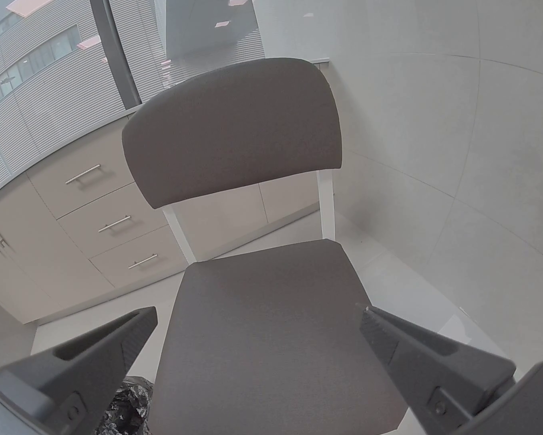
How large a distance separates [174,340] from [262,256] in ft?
0.802

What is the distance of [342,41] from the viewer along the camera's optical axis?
0.597 metres

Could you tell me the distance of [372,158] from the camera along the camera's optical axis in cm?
78.1

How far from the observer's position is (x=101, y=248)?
698 millimetres

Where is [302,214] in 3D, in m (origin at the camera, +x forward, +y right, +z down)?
(1.174, 0.174, -0.016)

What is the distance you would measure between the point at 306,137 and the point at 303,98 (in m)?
0.065

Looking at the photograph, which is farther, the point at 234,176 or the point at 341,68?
the point at 341,68

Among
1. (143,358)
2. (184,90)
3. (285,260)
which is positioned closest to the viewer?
(184,90)

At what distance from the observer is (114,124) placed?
0.513 m

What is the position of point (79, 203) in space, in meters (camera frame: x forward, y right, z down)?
(0.573, -0.699, -0.042)

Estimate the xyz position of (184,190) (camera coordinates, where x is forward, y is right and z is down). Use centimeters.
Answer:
(35.9, -16.0, -5.0)

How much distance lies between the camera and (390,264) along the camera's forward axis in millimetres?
855

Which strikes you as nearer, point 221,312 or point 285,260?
point 221,312

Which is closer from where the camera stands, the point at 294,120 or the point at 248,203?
the point at 294,120

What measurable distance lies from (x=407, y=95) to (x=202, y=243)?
973mm

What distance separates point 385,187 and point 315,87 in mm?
633

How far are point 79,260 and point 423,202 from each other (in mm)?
1386

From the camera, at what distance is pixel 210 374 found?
265mm

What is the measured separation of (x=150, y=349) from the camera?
27.67 inches

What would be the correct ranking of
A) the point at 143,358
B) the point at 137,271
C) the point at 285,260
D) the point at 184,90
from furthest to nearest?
the point at 137,271, the point at 143,358, the point at 285,260, the point at 184,90

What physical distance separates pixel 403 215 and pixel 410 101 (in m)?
0.426

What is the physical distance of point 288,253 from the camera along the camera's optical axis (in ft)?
1.467

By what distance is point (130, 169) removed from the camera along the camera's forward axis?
1.081ft
